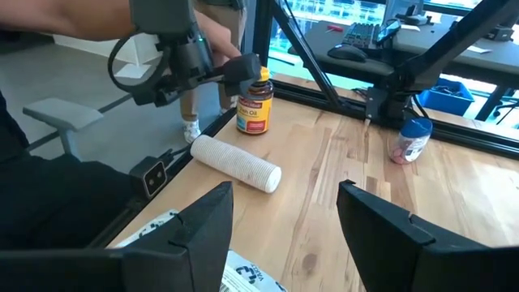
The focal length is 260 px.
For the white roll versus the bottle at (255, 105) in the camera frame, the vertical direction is down.
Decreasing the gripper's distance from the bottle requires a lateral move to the left.
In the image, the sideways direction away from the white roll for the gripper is right.
